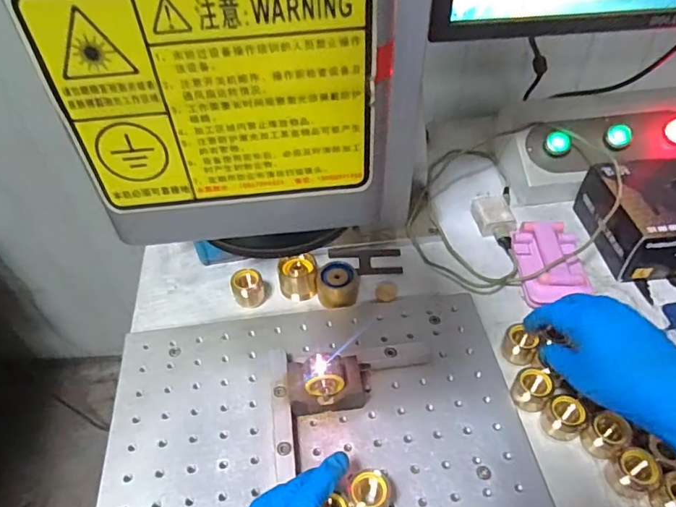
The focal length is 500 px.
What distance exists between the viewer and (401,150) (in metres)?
0.491

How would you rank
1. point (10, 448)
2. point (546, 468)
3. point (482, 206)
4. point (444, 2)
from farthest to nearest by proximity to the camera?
1. point (10, 448)
2. point (482, 206)
3. point (444, 2)
4. point (546, 468)

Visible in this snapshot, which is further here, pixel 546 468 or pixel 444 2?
pixel 444 2

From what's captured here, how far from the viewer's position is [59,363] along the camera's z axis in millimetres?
1191

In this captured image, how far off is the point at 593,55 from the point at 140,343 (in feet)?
2.582

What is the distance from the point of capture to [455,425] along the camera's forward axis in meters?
0.404

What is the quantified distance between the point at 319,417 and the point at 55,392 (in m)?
1.019

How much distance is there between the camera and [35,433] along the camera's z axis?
43.84 inches

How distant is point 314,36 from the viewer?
13.5 centimetres

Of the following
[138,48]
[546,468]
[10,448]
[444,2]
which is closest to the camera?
[138,48]

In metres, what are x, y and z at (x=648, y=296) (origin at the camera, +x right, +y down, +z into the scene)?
(0.313, 0.045, 0.502)

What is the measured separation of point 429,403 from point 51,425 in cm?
108.3

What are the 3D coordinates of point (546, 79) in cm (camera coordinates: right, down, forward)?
(34.6, -28.6, 84.7)

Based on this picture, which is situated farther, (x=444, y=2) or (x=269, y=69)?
(x=444, y=2)

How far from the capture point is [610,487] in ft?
1.223

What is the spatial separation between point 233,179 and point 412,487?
303 millimetres

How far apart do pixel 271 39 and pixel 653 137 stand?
62.3 centimetres

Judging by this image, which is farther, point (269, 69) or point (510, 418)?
point (510, 418)

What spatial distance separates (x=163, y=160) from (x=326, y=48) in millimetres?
60

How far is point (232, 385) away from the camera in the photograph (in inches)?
17.07

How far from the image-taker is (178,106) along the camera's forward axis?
0.473 feet

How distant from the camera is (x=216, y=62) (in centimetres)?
13.6

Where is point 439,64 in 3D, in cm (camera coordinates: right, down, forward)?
(16.3, -30.2, 82.2)
